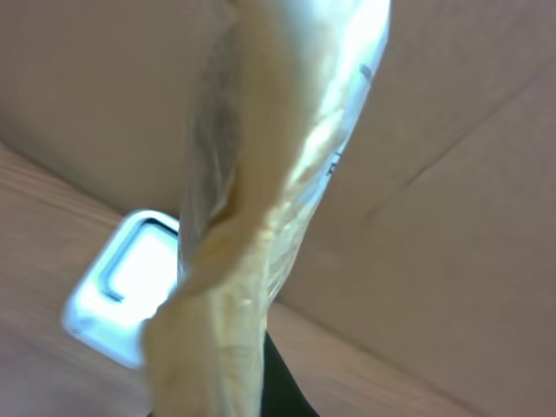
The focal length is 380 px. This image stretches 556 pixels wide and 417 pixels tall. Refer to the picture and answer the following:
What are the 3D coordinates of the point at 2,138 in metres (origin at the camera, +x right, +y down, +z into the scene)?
(-0.332, -0.085, 0.422)

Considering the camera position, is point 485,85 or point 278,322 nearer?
point 485,85

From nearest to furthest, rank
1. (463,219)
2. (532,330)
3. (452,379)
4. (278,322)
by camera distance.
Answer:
(463,219) < (532,330) < (278,322) < (452,379)

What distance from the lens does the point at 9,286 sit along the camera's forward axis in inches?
13.34

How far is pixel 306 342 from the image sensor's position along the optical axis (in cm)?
44.1

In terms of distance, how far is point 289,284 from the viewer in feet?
1.459

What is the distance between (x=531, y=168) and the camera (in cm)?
26.2

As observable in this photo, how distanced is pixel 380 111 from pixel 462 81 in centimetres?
5.2

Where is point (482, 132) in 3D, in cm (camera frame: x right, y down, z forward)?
(13.2, -4.9, 25.5)

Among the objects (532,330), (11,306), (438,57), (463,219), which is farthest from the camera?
(532,330)

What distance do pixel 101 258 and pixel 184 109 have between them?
151mm

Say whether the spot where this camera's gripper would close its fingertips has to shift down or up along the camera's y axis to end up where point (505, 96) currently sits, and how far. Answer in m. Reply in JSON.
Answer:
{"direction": "up", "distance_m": 0.101}

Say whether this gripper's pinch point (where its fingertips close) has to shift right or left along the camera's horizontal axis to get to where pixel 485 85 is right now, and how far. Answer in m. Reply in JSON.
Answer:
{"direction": "right", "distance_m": 0.132}

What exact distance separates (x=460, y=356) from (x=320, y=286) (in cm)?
17.1

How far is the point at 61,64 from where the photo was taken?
1.084 ft

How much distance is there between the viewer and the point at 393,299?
1.323 feet

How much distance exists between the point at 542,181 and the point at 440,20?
13.1 centimetres

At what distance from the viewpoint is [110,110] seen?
0.350m

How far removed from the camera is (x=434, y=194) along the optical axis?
0.298 meters

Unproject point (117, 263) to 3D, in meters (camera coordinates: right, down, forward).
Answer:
(-0.143, 0.049, 0.323)

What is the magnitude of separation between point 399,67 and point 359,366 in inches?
13.65

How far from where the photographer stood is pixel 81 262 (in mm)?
381

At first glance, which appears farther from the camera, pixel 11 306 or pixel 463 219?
pixel 11 306

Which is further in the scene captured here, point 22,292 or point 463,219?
point 22,292

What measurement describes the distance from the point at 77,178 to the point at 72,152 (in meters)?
0.034

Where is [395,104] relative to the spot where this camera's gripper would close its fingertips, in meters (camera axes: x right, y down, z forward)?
(0.087, -0.104, 0.165)

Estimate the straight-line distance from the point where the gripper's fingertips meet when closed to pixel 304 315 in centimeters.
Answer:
37.9
